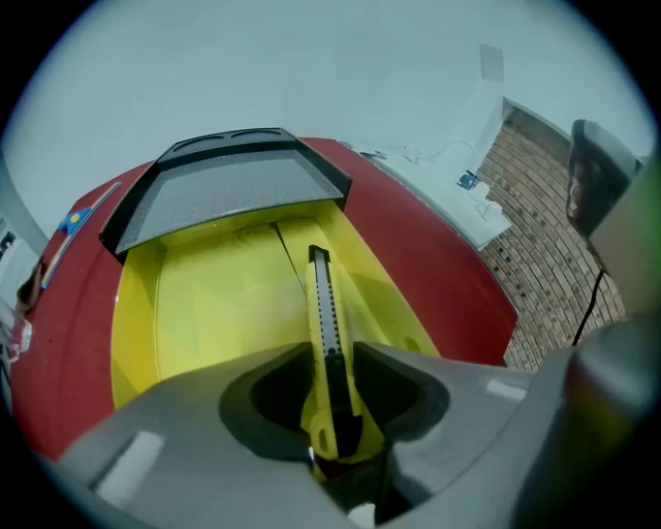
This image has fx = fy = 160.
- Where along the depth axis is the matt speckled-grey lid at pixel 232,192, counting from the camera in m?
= 0.133
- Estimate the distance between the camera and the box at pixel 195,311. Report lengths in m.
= 0.109
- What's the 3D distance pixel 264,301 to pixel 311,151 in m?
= 0.194
